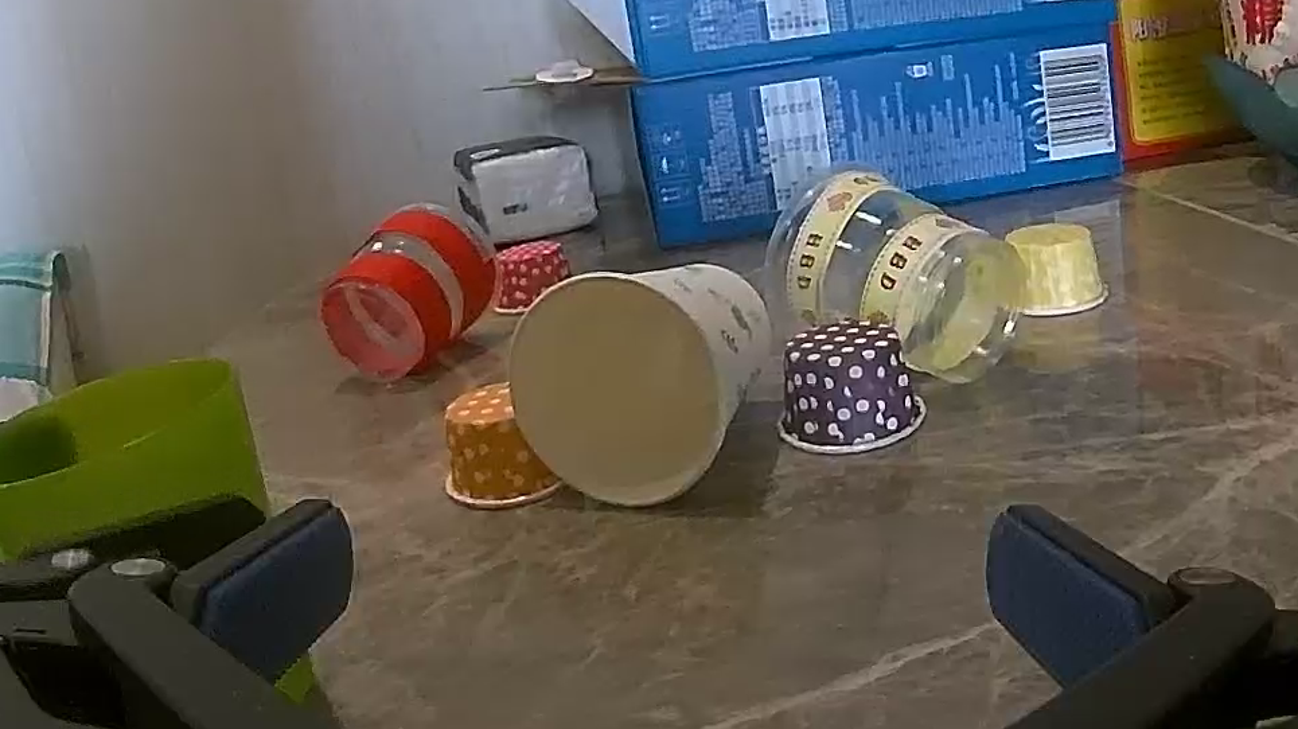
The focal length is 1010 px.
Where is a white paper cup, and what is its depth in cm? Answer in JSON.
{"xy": [634, 374], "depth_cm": 29.3}
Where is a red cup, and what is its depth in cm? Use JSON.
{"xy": [417, 283], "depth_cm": 45.0}
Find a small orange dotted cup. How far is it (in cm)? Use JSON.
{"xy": [492, 471], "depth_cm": 31.3}
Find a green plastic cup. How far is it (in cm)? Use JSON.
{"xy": [104, 466], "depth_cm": 17.3}
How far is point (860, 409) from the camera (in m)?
0.309
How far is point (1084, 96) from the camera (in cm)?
59.5
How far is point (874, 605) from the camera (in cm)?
22.6
